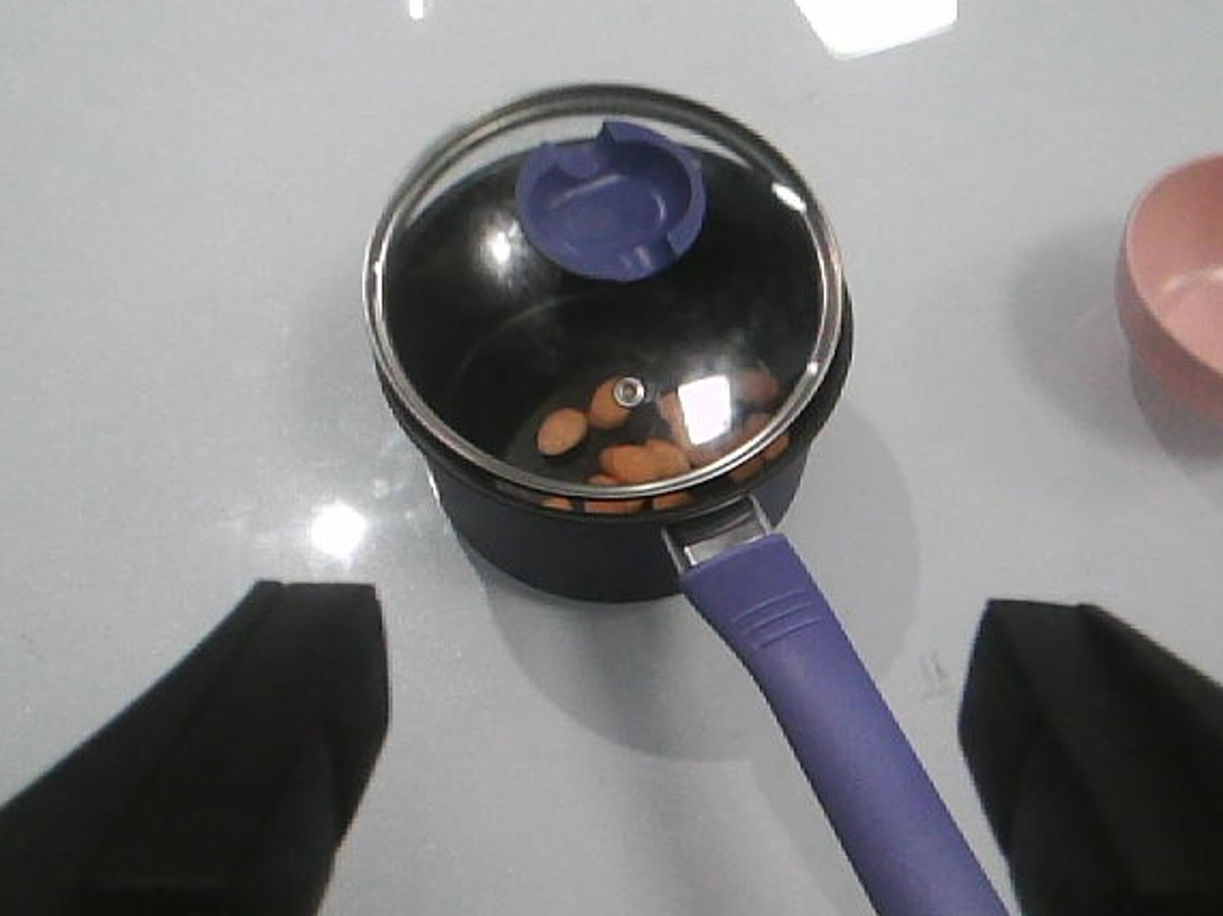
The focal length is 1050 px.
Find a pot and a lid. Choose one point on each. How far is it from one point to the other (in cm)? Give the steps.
Pot: at (670, 361), depth ≈ 36.3 cm
Lid: at (640, 207), depth ≈ 33.9 cm
Difference in the image plane ≈ 4.9 cm
Depth difference = 36.3 − 33.9 = 2.4 cm
Total distance = √(difference in the image plane² + depth difference²) = √(4.9² + 2.4²) = 5.5 cm
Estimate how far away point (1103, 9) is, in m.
0.609
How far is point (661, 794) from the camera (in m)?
0.378
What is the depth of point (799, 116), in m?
0.559
